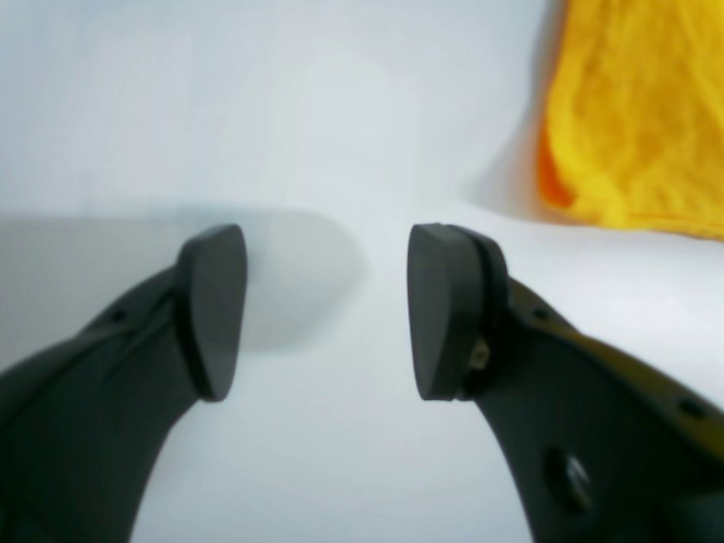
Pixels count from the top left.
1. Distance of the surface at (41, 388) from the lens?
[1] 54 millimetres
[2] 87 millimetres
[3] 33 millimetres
1
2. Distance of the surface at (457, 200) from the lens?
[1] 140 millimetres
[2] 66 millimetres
1
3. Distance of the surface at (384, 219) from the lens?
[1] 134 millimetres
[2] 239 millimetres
1
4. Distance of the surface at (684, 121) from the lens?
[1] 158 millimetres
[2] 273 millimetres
1
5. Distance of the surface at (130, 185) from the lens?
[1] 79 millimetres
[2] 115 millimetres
2
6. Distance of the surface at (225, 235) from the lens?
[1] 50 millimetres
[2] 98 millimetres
2
